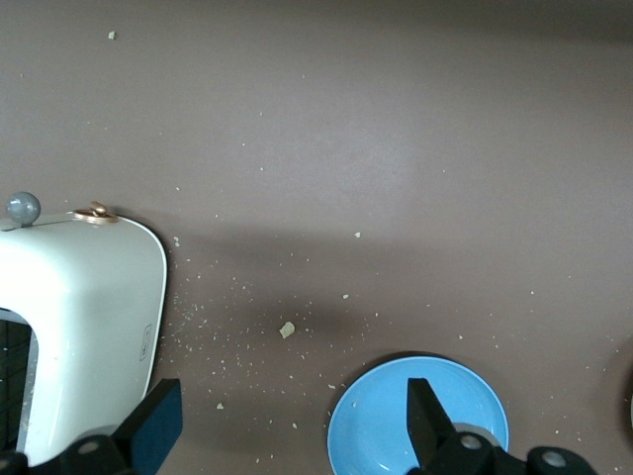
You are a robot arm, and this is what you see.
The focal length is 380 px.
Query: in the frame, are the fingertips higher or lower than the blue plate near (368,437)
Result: higher
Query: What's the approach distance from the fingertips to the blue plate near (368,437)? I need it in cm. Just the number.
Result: 25.7
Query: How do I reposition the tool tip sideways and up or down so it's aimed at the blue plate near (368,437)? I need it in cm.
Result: right: 6.6, down: 18.6
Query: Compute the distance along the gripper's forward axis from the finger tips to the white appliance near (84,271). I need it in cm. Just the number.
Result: 12.0
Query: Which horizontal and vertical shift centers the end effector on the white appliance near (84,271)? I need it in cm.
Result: left: 16.4, up: 3.0
